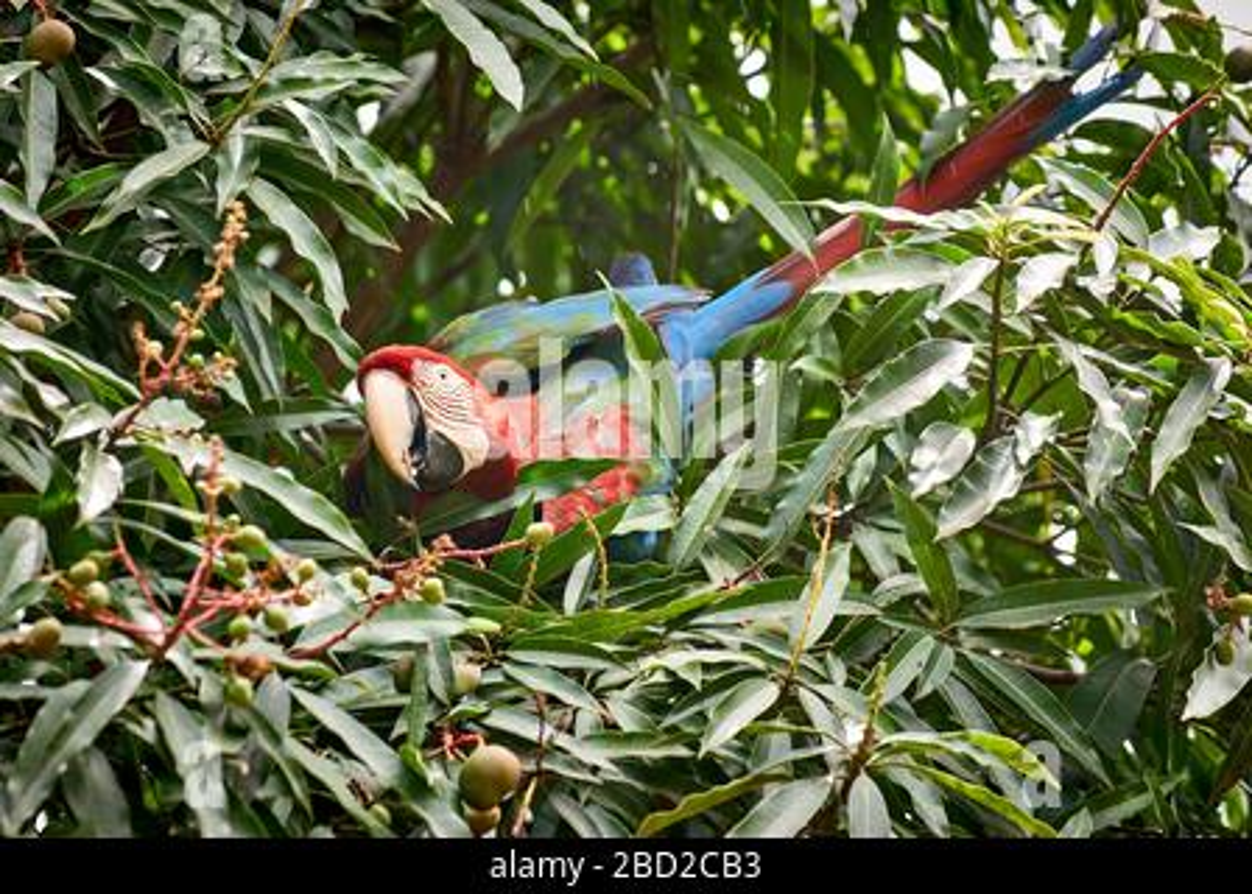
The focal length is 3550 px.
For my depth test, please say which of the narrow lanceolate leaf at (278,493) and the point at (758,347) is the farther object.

The farther one is the point at (758,347).

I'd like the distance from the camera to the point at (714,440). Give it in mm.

The point at (714,440) sits about 2869 millimetres away.

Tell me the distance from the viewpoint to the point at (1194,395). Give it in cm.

Estimated at 267.7 centimetres.

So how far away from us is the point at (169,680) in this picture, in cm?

241.8 centimetres or so.

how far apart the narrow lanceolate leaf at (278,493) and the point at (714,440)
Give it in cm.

My estimate is 45.4 centimetres.

